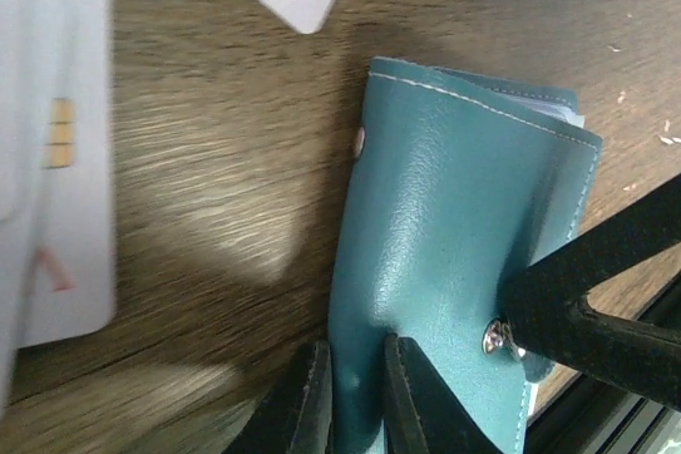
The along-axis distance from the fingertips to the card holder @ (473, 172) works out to 23 mm.
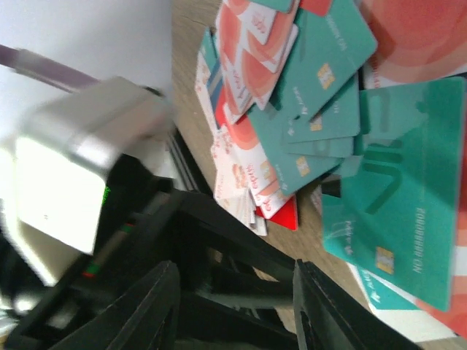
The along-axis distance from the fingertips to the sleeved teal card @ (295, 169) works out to 86 mm.
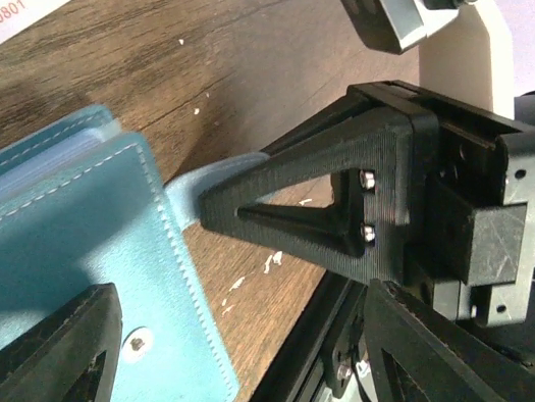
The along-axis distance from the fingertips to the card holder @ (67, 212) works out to 9 mm.
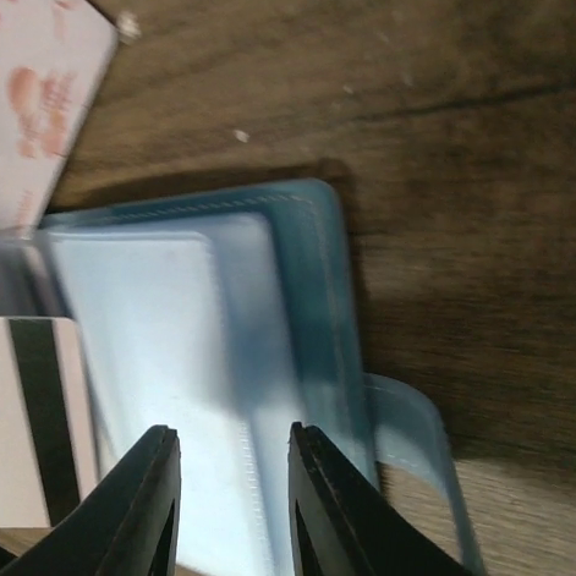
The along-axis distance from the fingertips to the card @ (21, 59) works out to 61 mm.
